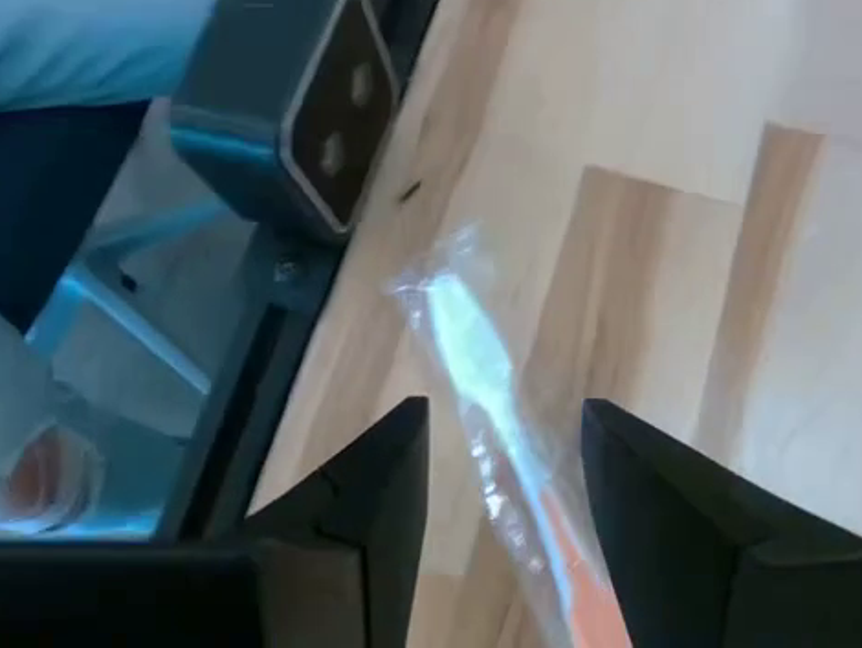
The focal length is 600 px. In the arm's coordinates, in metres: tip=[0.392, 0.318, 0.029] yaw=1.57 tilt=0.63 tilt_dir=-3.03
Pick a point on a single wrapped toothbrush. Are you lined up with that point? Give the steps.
Single wrapped toothbrush: pixel (494, 445)
Spot straight below the gripper: (504, 435)
Offset right in the picture ≈ -0.002 m
Offset up in the picture ≈ -0.003 m
Picture right, in the arm's axes = (cos(yaw), sin(yaw)) = (cos(1.57), sin(1.57)) = (0.001, 1.000)
Picture up, in the arm's axes = (-sin(yaw), cos(yaw)) = (-1.000, 0.001)
Move = offset right × picture right + offset up × picture up = -0.002 × (0.001, 1.000) + (-0.003) × (-1.000, 0.001) = (0.003, -0.002) m
Goal = tip + move = (0.392, 0.318) + (0.003, -0.002) = (0.395, 0.316) m
Distance to move = √(0.003² + (-0.002)²) = 0.004 m
Lined up (within 0.02 m)? 0.004 < 0.02, so yes
